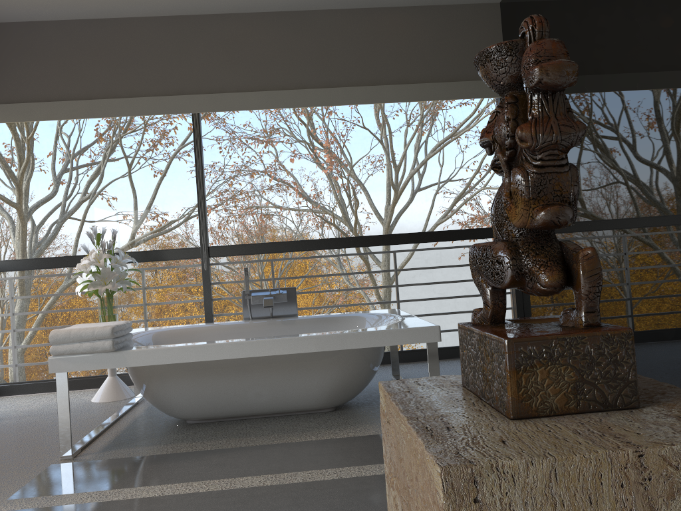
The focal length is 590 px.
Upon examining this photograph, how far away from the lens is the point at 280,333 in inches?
161

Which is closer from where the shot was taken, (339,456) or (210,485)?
(210,485)

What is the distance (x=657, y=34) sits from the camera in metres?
2.96

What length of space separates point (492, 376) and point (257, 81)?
4659mm

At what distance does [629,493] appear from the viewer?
16.8 inches

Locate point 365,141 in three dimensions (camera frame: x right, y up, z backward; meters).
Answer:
(0.29, 1.27, -6.94)

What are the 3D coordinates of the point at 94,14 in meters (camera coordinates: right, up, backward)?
(-1.98, 1.89, -4.75)

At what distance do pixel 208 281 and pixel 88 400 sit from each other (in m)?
1.24

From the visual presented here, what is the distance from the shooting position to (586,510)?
1.39ft

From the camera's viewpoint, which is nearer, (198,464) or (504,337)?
(504,337)

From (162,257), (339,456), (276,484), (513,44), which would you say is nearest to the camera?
(513,44)

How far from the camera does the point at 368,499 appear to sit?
212 centimetres

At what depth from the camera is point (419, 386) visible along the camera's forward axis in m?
0.70

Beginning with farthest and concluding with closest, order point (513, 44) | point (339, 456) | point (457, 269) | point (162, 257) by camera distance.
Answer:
point (457, 269) → point (162, 257) → point (339, 456) → point (513, 44)

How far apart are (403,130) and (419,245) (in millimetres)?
1470

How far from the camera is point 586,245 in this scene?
12.6 ft

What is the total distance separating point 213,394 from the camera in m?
3.23

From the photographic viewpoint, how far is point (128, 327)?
3.11 metres

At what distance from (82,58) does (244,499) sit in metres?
3.99

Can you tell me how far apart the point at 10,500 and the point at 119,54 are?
360cm

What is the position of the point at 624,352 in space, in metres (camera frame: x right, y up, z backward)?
(0.26, -0.09, -0.53)

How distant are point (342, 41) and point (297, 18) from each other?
42cm

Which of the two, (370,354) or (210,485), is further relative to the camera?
(370,354)
